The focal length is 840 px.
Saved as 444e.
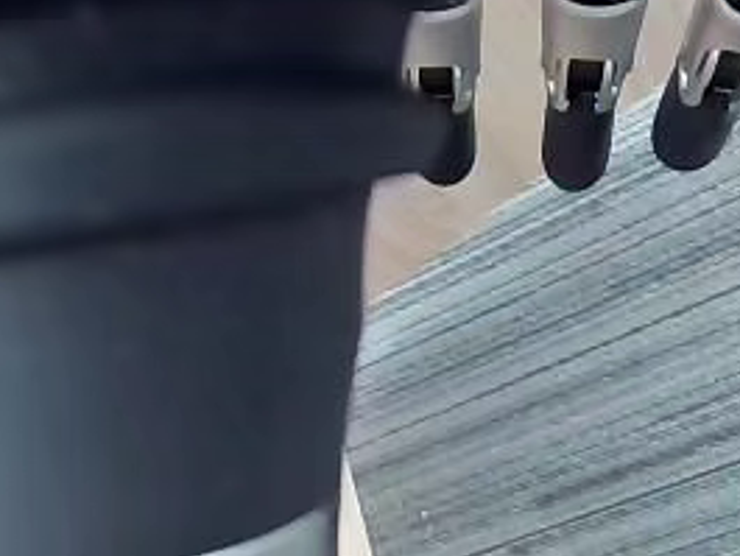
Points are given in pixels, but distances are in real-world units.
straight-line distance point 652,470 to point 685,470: 24 mm
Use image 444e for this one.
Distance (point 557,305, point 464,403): 109 mm
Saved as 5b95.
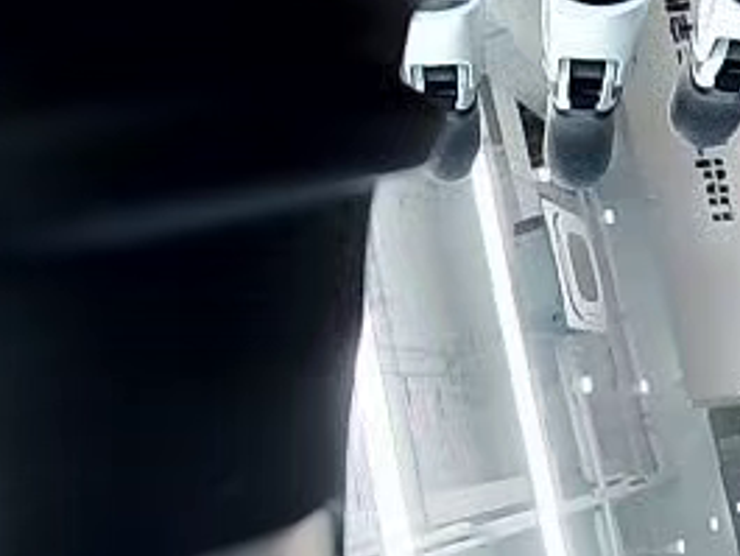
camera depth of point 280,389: 65 mm
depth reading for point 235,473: 65 mm
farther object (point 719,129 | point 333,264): Point 719,129
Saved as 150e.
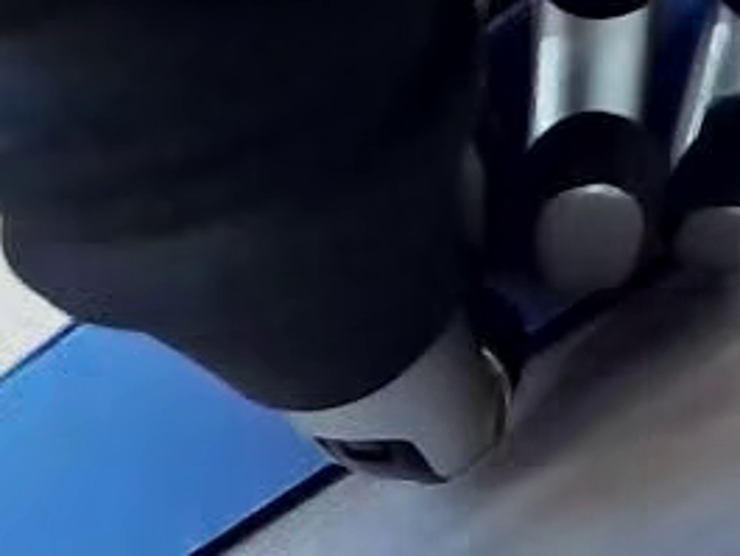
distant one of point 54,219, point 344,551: Point 344,551
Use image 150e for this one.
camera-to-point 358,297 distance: 79 mm
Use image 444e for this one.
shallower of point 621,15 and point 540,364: Point 621,15
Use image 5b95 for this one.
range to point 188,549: 65 mm
